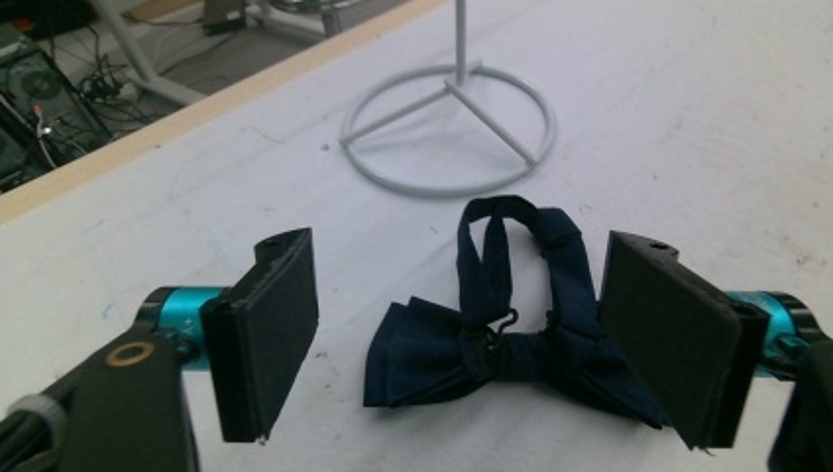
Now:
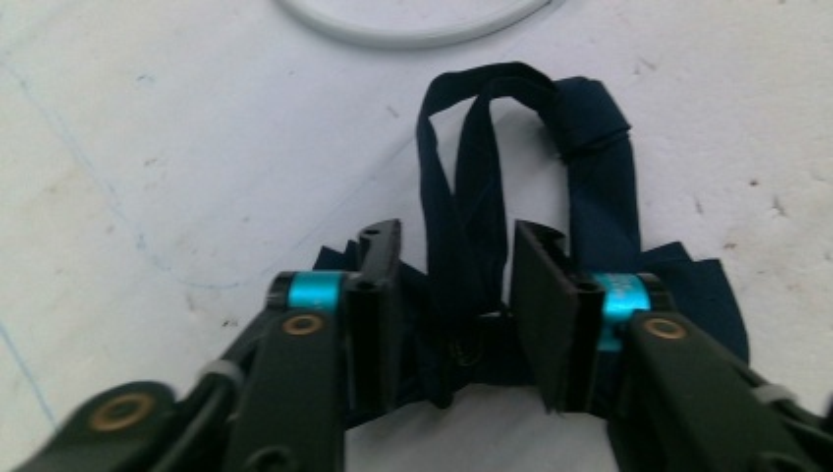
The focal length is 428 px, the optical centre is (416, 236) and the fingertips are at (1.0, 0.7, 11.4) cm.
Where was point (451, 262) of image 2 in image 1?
[478, 295]
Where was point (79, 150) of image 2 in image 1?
[220, 250]
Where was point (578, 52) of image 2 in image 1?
[545, 200]
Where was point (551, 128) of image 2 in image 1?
[535, 235]
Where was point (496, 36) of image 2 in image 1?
[495, 191]
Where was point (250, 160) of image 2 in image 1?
[339, 255]
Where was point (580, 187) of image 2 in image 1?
[555, 265]
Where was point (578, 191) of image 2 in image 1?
[555, 267]
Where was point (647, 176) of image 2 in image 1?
[595, 264]
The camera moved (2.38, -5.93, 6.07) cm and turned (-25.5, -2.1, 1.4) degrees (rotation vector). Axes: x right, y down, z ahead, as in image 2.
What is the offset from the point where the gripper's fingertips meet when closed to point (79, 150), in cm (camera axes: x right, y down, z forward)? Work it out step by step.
In image 1: (220, 250)
Lens distortion: small
With the camera's turn undone = (220, 250) rotated by (25.5, 2.1, -1.4) degrees = (221, 56)
Shift in x = 221 − 79 = 142 px
Pixels from centre = 221 − 416 = -195 px
Depth = (focal length × move right − pixels from centre × move ahead) ÷ shift = (428 × 2.38 − (-195) × 6.07) ÷ 142 = (1018.64 − (-1183.65)) ÷ 142 = 2202.29 ÷ 142 = 15.5 cm
Right of the camera ≈ -12.4 cm
Down from the camera ≈ -3.1 cm
Offset = (right, down, depth) − fingertips = (-12.4, -3.1, 15.5) − (1.0, 0.7, 11.4) = (-13.4, -3.8, 4.1) cm
Is that point where the fingertips would close? no
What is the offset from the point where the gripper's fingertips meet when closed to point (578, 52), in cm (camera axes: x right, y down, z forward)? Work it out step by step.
In image 1: (545, 200)
Lens distortion: small
With the camera's turn undone = (545, 200) rotated by (25.5, 2.1, -1.4) degrees = (581, -20)
Shift in y = -20 − 52 = -72 px
Pixels from centre = -20 − 236 = -256 px
Depth = (focal length × move down − pixels from centre × move ahead) ÷ shift = (428 × (-5.93) − (-256) × 6.07) ÷ (-72) = (-2538.04 − (-1553.92)) ÷ (-72) = -984.12 ÷ (-72) = 13.7 cm
Right of the camera = (x − centre x) × depth ÷ focal length = (578 − 416) × 13.7 ÷ 428 = 5.2 cm
Down from the camera = (y − centre y) × depth ÷ focal length = (52 − 236) × 13.7 ÷ 428 = -5.9 cm
Offset = (right, down, depth) − fingertips = (5.2, -5.9, 13.7) − (1.0, 0.7, 11.4) = (4.2, -6.6, 2.3) cm
Is that point where the fingertips would close? no
